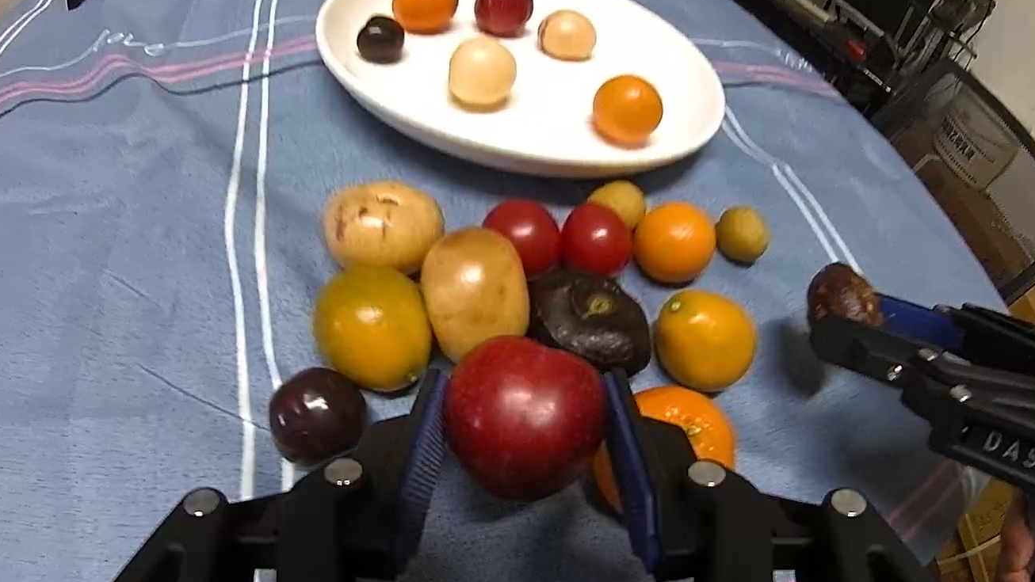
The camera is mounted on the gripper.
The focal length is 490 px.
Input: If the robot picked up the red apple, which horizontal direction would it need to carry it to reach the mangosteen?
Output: Right
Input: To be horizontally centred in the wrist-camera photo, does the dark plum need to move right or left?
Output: Right
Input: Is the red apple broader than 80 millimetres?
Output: No
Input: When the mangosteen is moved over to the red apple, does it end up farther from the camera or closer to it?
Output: Closer
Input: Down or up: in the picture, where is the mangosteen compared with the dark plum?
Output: Up
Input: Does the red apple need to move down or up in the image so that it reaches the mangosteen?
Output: Up
